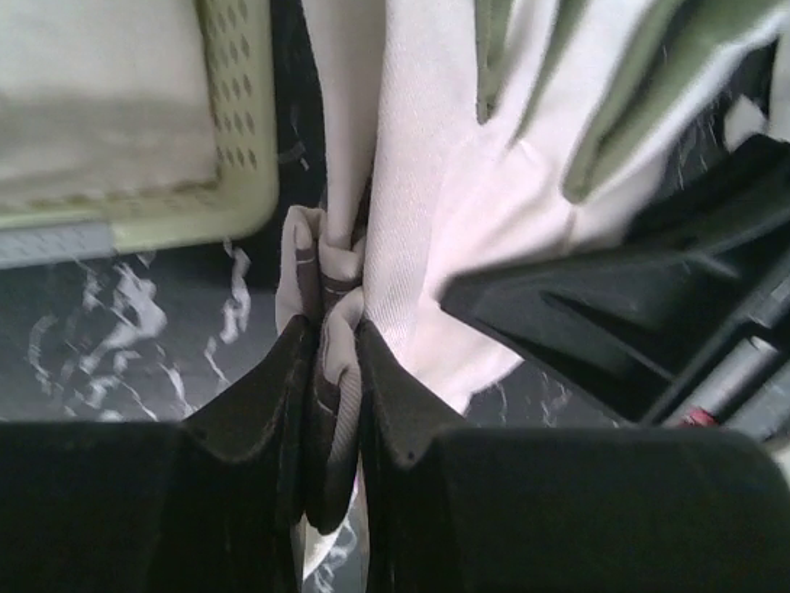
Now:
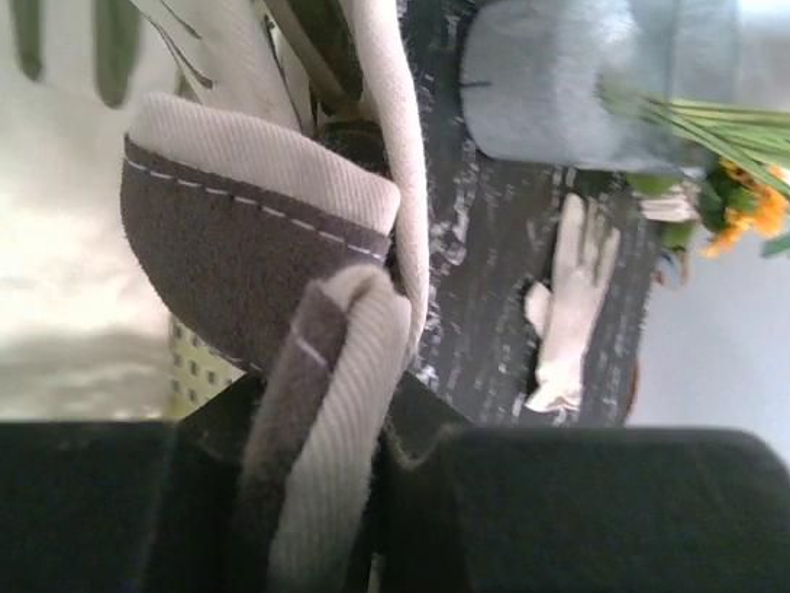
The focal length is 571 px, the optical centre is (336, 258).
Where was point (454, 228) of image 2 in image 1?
hidden
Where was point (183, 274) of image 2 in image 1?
moved
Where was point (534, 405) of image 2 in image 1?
hidden
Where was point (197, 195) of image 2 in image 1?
moved
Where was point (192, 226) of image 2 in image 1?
moved
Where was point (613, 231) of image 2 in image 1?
out of view
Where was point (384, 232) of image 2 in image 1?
moved
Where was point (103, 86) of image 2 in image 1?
out of view
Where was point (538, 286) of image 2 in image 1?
[746, 109]
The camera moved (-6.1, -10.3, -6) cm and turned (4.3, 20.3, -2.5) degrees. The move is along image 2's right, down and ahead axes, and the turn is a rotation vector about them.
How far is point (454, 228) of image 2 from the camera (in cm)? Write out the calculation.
Match in image 1: hidden, so can't triangulate
Depth ≈ 50.2 cm
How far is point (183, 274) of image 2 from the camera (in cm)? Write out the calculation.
Match in image 1: it moved, so can't triangulate
Depth ≈ 9.9 cm
